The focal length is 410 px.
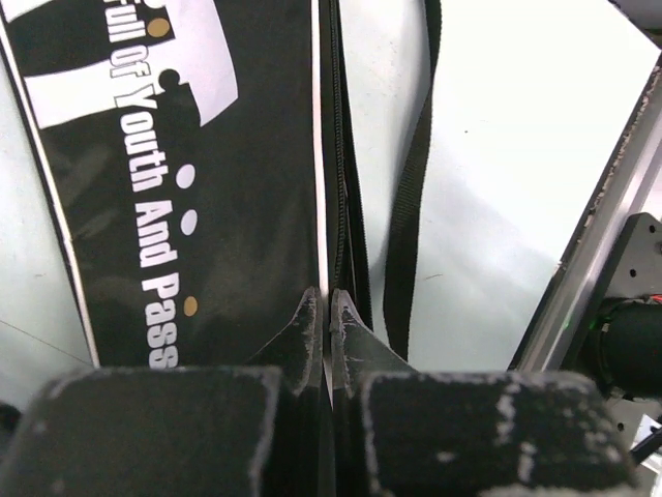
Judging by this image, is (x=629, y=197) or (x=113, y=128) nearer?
(x=113, y=128)

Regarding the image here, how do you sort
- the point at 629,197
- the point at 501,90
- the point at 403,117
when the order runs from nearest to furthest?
the point at 403,117 < the point at 501,90 < the point at 629,197

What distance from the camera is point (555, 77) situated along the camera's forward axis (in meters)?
0.302

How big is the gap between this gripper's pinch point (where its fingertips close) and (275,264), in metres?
0.078

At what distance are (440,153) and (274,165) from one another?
113 mm

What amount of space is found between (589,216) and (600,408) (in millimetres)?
323

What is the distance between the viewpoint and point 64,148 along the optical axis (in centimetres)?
20.4

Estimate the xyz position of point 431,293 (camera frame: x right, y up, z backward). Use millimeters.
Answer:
(62, -27, -258)

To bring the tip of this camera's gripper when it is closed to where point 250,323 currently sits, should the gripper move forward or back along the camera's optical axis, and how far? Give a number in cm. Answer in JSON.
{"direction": "forward", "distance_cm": 6.4}

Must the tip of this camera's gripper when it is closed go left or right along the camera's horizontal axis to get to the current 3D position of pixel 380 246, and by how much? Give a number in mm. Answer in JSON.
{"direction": "right", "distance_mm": 30}

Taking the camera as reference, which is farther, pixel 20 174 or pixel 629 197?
pixel 629 197

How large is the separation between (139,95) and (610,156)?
0.336 metres

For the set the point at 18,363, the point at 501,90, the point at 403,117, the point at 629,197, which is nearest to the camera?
the point at 18,363

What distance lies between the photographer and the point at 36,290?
0.651ft

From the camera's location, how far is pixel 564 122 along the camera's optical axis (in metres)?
0.301

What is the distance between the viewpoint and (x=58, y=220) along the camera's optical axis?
201 millimetres

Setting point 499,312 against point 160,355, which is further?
point 499,312

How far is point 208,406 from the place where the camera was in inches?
1.29

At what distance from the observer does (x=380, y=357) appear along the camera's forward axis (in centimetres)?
8.5

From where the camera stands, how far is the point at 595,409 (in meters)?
0.033

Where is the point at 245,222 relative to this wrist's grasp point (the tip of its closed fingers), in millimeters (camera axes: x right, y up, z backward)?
(-47, 34, -73)

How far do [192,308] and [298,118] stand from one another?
12.3 centimetres

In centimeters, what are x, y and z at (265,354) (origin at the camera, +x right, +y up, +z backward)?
(-1.5, -2.2, -8.7)

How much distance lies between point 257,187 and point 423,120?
0.394 feet

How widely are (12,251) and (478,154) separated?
0.912 ft

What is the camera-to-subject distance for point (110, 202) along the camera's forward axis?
0.207m

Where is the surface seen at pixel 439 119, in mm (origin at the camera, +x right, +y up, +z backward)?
(70, 89, -271)
